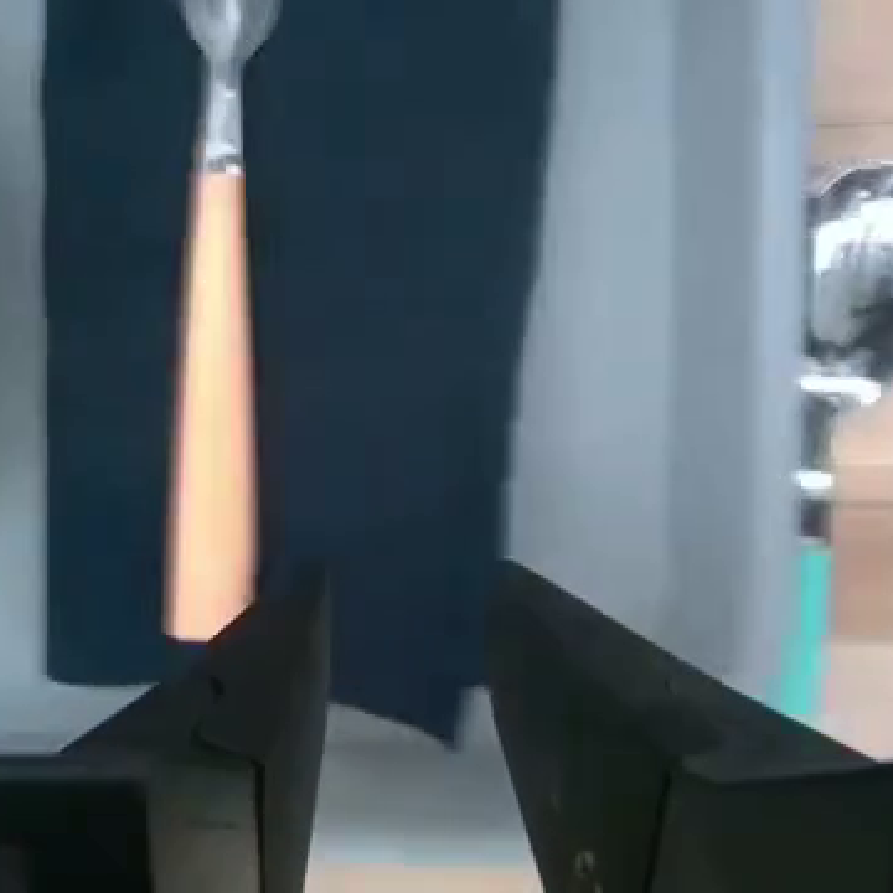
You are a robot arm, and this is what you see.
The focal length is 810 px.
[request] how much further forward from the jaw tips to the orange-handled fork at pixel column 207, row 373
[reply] Roughly 9.0 cm ahead of the tips.
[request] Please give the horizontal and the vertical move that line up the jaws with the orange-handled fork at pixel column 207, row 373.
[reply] 4.0 cm to the left and 0.6 cm up, roughly.
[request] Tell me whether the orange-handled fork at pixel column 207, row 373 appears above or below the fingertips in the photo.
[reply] In the photo, the orange-handled fork at pixel column 207, row 373 is above the fingertips.
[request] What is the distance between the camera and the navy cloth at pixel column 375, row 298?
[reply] It's roughly 19.0 cm from the lens.
